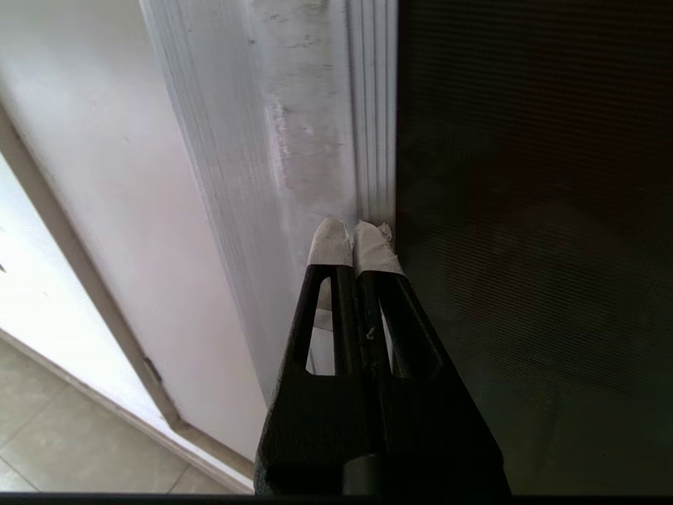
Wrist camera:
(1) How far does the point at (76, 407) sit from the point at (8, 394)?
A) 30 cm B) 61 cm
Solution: A
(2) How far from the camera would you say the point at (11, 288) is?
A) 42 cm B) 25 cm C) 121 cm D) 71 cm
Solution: C
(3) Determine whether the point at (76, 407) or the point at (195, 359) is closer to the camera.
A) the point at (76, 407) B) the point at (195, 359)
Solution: B
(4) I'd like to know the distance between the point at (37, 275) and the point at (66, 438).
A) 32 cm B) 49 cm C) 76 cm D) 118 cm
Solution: C
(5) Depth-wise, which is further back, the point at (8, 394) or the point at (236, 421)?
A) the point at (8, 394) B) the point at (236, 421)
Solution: A
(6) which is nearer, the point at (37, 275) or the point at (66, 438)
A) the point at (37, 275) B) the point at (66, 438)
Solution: A
